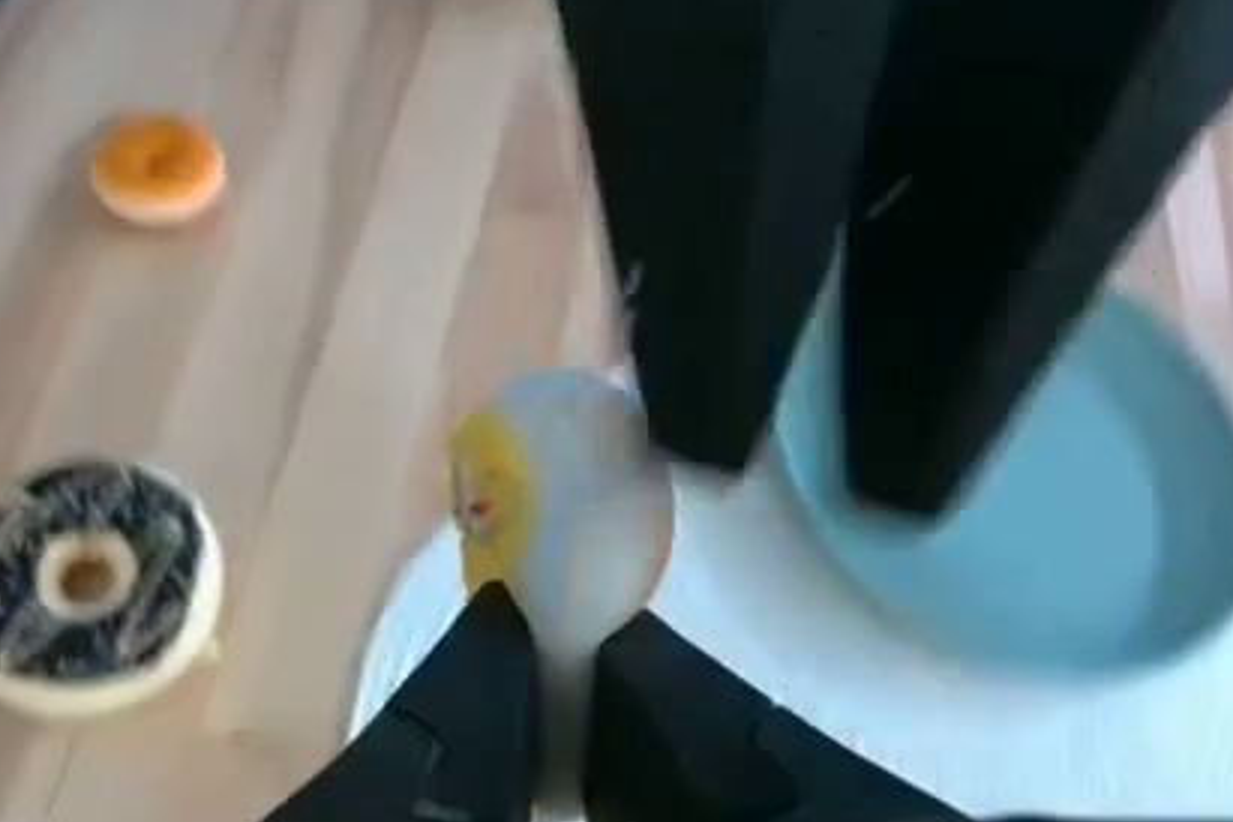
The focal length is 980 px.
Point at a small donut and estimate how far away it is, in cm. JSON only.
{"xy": [82, 568], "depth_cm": 29.4}
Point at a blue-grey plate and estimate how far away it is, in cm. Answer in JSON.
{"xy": [1084, 565], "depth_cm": 35.6}
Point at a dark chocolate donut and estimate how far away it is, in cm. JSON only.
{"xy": [82, 499], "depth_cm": 30.2}
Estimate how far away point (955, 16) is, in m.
0.089
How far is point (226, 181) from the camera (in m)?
0.400
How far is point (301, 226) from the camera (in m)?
0.394
